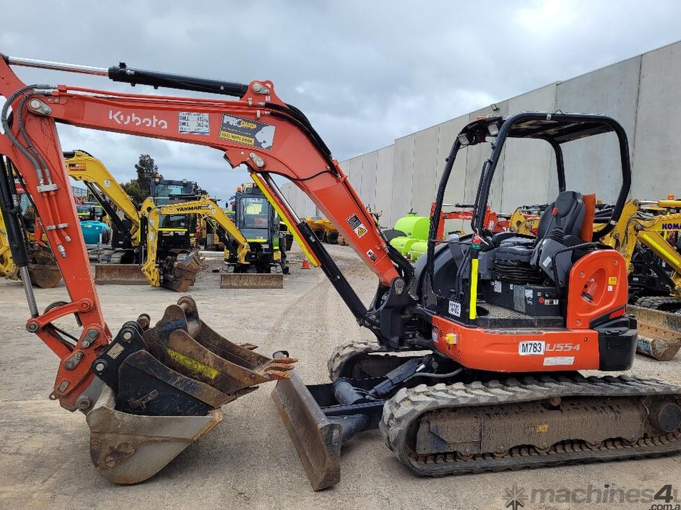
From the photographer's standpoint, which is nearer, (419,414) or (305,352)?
(419,414)

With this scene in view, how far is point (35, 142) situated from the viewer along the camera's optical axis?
424 cm

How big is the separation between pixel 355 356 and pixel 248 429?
137cm

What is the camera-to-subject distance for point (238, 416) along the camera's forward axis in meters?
5.33

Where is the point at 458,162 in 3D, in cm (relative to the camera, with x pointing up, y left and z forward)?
(489, -628, 2946)

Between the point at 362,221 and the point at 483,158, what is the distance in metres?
22.3

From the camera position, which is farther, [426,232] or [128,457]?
[426,232]

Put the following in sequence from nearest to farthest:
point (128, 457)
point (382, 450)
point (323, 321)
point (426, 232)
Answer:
point (128, 457)
point (382, 450)
point (323, 321)
point (426, 232)

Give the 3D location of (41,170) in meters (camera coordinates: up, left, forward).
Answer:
(0.64, 2.26, 4.25)

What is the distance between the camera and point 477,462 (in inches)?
168

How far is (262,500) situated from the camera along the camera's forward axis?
377cm

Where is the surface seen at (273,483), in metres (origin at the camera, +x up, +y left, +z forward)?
(-1.65, 0.49, 4.01)

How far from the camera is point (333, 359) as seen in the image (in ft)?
19.5

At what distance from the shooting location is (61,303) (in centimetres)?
449

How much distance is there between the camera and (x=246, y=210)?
17.9 m

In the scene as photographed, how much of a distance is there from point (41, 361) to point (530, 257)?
6.04m

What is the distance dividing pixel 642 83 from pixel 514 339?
57.7 ft

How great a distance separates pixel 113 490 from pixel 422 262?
128 inches

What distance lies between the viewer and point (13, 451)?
440 cm

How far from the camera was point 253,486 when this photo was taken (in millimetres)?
3973

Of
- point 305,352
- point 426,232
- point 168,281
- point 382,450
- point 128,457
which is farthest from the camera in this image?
point 426,232

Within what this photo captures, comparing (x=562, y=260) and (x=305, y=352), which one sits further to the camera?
(x=305, y=352)

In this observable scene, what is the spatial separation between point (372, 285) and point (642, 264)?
7.33 metres
